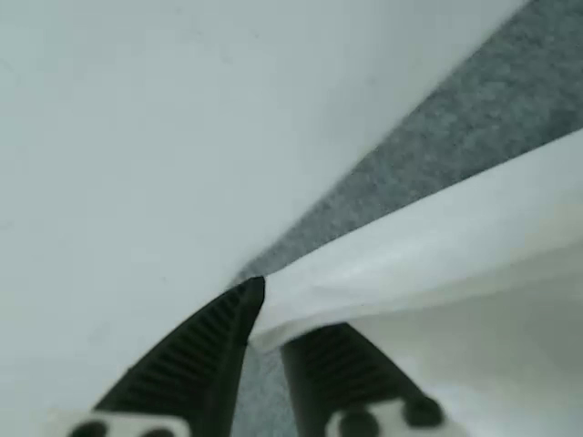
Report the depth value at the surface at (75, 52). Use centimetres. Close to 24.1 centimetres.
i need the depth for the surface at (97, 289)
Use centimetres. About 33.5 centimetres.
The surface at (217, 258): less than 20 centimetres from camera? No.
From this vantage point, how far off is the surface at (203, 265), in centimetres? Close to 34.6 centimetres.
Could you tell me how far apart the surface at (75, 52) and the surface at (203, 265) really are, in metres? roughly 0.180 metres
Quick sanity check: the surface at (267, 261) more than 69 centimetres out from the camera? No.
